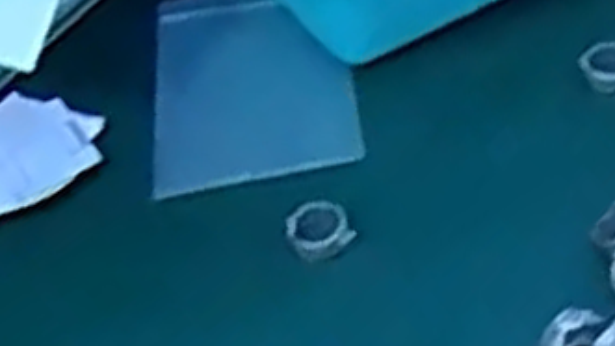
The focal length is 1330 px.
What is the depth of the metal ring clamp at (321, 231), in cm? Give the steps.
Endpoints: (289, 243), (347, 214)
True span ≈ 2.3 cm
Span in the image = √((347 − 289)² + (243 − 214)²) = 65 px
Distance = focal length × true span / span in the image = 1330 × 2.3 / 65 = 47.1 cm
